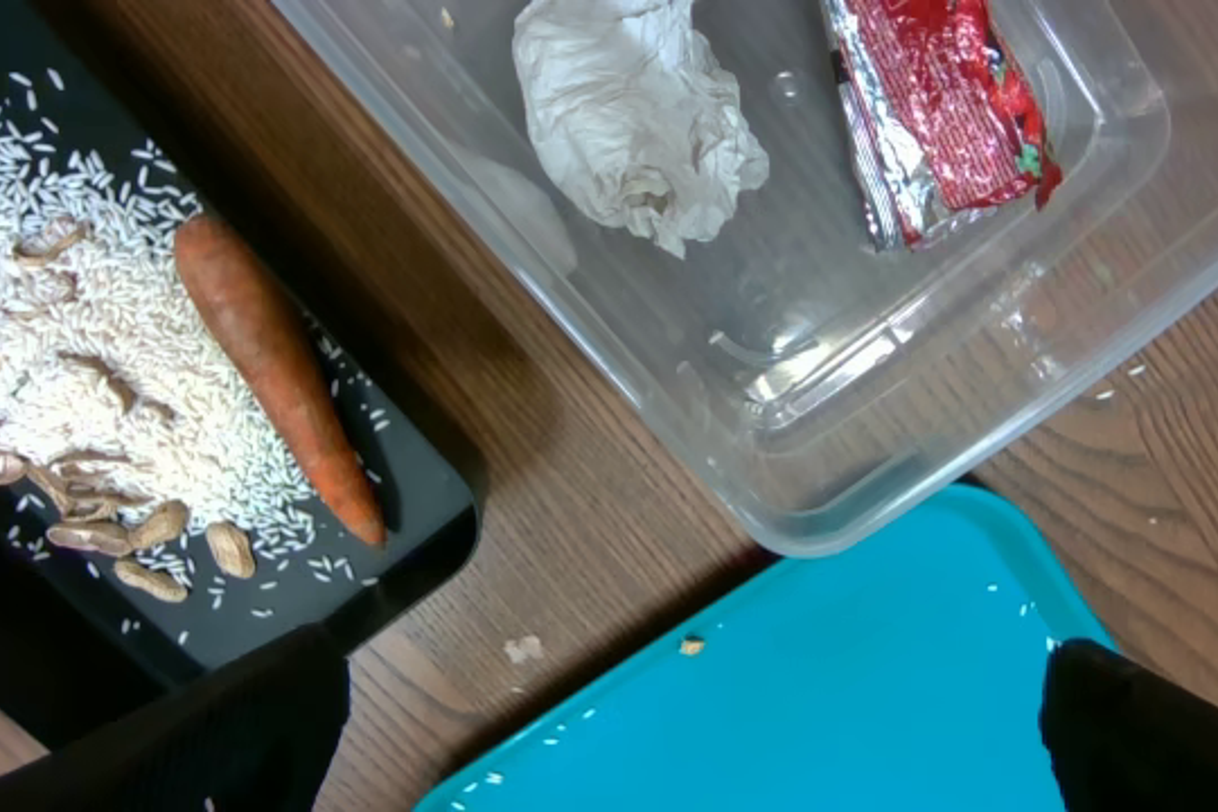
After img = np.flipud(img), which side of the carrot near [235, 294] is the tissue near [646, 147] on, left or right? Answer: right
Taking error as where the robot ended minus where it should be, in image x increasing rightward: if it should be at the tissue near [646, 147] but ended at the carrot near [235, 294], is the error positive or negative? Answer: negative
